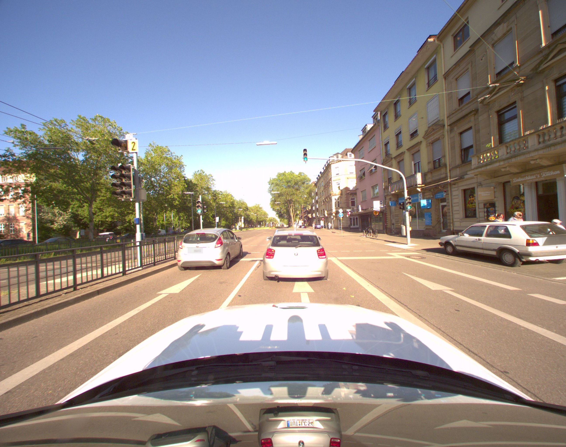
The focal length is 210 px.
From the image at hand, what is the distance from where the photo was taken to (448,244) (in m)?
9.48

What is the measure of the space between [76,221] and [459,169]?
6704cm

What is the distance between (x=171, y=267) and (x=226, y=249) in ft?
5.80

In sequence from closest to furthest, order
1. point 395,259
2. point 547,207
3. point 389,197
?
point 395,259
point 547,207
point 389,197

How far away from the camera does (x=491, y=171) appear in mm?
11354

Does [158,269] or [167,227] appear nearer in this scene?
[158,269]

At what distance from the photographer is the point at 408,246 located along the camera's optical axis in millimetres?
13028

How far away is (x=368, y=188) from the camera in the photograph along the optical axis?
28845 mm

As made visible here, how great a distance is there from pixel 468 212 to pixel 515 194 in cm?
242

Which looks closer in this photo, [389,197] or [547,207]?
[547,207]

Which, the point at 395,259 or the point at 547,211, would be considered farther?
the point at 547,211

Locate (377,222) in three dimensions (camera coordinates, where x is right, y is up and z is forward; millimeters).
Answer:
(11302, -6, 26311)

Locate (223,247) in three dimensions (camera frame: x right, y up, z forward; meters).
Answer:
(-2.12, -0.82, 7.09)

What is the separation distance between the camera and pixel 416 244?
1361cm

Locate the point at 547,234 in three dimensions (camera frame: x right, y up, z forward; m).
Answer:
(7.93, -0.35, 6.44)

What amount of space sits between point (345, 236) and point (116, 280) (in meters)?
21.4

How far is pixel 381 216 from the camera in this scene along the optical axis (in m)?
25.4

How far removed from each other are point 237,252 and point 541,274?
9.70m

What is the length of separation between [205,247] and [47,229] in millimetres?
51642

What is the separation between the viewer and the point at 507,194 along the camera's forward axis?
1130 centimetres

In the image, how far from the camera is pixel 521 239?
656 centimetres

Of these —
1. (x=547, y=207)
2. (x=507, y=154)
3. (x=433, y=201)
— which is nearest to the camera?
(x=507, y=154)

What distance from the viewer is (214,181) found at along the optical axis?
200 ft
